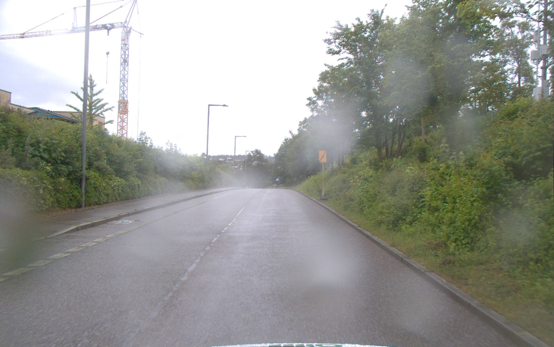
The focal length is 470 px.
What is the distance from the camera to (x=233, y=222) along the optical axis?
1426cm

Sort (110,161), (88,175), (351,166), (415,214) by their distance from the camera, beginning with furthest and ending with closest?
(351,166) → (110,161) → (88,175) → (415,214)

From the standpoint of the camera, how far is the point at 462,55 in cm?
1450

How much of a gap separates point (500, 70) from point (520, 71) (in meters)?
46.4

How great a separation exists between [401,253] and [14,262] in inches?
263

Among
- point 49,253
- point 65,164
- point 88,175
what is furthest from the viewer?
point 88,175

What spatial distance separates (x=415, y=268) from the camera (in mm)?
7562

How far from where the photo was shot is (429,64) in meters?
15.2

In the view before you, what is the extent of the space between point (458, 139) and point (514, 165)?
7.38 metres

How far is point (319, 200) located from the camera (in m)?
25.2

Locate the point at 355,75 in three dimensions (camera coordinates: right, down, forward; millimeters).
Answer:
(3855, -4728, 24241)

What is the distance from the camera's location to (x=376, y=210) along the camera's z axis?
43.2 feet

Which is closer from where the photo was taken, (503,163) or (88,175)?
(503,163)

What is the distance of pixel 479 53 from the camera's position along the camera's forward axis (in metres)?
16.0

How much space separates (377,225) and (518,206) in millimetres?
5005

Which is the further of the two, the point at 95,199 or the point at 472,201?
the point at 95,199

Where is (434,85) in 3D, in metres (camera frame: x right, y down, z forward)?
(4.60, -2.44, 14.01)

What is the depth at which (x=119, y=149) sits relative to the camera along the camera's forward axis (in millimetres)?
23186

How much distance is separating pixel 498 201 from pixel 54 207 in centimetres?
1289

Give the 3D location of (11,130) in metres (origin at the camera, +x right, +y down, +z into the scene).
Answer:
(-8.39, -1.18, 14.48)

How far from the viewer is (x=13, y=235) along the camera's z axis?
10456mm

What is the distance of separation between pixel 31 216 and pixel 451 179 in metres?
11.3

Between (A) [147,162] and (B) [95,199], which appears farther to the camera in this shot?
(A) [147,162]
